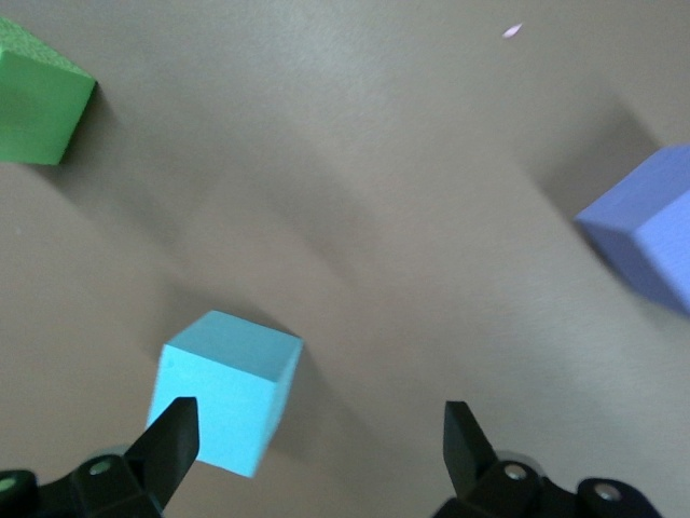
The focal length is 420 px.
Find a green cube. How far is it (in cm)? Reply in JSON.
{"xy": [38, 104], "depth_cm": 22.5}
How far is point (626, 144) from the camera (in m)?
0.226
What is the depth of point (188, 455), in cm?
14.2
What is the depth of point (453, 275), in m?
0.249
